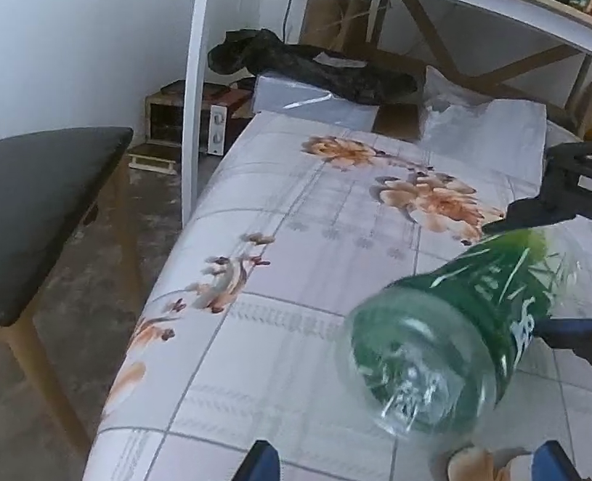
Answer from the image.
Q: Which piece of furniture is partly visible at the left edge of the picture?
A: A chair with a dark seat
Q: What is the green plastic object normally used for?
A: Holding a drink
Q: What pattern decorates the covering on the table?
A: Orange-brown flowers and a grid of lines
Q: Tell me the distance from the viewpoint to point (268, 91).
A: 102.5 centimetres
